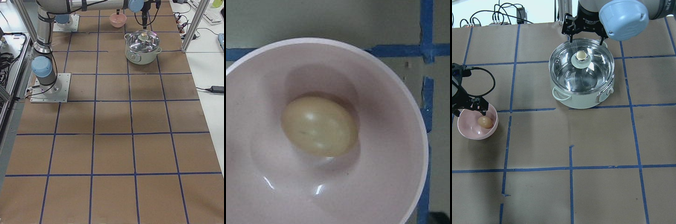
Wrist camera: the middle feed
Judging by the image, how wide do you think the egg near [319, 125] is in cm?
Answer: 5.6 cm
What's the depth of the egg near [319, 125] in this frame in cm?
Answer: 23.8 cm
